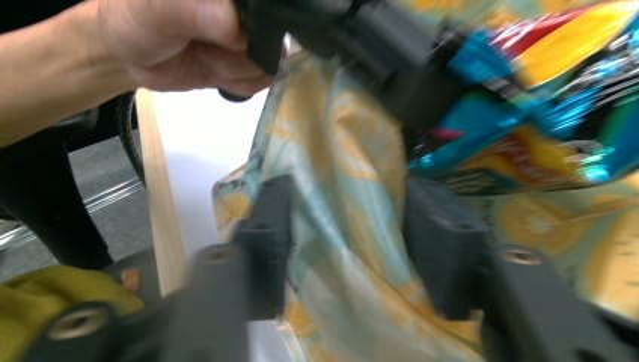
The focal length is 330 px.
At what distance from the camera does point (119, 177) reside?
1460 millimetres

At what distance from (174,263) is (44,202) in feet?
0.925

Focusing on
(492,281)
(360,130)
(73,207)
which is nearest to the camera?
(492,281)

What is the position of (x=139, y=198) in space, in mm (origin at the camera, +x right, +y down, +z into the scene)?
(-745, 74, 1354)

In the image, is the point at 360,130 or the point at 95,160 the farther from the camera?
the point at 95,160

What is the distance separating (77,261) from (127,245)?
80.1 centimetres

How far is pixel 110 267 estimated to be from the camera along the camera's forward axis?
405 mm

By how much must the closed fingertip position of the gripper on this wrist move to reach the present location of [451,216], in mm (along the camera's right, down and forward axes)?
(21, 1, -40)

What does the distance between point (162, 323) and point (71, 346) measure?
13 millimetres

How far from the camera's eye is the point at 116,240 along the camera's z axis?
121.9 centimetres

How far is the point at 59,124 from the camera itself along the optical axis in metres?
0.363

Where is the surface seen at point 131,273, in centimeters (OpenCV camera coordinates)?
(-21.6, 10.8, 37.6)

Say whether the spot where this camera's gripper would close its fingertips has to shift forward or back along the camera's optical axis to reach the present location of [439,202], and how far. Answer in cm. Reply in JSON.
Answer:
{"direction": "back", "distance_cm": 3.3}

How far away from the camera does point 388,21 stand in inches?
4.09

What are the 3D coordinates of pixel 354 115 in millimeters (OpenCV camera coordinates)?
(13, -23, 115)

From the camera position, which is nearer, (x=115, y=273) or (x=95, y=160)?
(x=115, y=273)

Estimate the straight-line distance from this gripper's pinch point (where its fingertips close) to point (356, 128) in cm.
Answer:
2.5

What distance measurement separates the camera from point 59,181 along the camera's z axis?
41.3 centimetres

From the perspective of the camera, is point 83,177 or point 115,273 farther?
point 83,177

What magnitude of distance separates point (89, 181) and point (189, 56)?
5.328 ft

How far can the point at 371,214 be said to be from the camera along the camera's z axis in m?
0.088

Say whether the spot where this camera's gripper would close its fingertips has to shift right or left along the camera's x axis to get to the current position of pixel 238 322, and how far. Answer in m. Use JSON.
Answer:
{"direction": "left", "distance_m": 0.021}

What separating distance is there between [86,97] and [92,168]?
160.2cm

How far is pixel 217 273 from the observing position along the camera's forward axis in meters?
0.063

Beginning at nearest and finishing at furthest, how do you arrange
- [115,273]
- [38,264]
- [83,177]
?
[115,273] < [38,264] < [83,177]

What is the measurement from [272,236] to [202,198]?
0.783 ft

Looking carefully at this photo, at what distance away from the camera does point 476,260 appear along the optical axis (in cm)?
6.7
